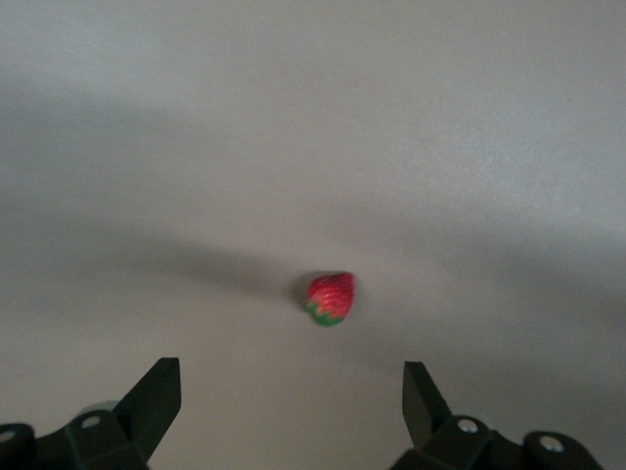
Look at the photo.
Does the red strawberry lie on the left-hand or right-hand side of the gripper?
Right
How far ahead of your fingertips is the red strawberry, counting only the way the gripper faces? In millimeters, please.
80 mm
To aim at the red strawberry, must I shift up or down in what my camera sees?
Up
